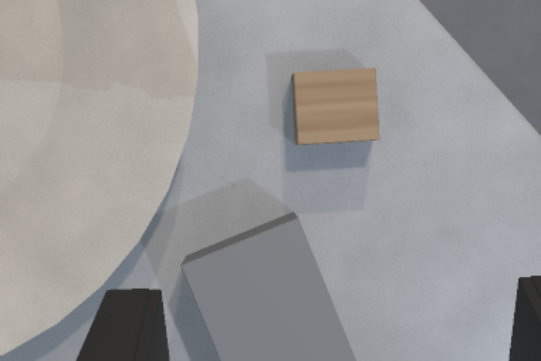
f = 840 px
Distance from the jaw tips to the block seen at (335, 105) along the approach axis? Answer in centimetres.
13.9cm
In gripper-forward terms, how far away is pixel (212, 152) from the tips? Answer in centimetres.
14.6cm
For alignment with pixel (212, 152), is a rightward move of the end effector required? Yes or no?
No
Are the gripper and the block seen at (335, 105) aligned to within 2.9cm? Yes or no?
Yes
